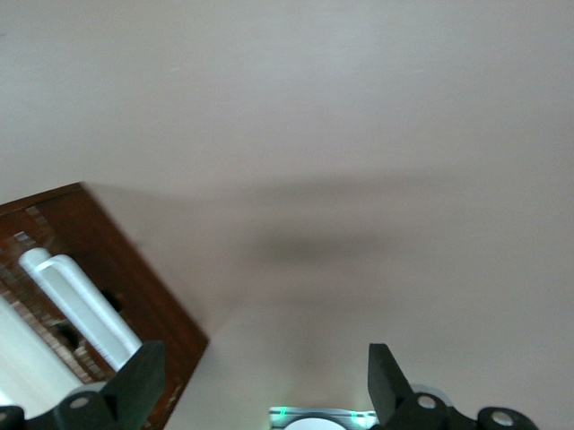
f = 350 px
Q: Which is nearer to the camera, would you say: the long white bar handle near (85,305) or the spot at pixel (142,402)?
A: The spot at pixel (142,402), I think.
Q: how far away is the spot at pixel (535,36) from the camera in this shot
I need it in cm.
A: Estimated at 41.4cm.
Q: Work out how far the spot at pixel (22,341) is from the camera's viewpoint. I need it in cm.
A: Approximately 38.1cm.
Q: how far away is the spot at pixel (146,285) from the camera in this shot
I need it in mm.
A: Close to 560mm.
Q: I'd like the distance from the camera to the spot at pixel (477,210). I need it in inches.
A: The camera is 19.6in from the spot at pixel (477,210).
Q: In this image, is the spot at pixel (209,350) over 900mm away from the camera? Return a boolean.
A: False
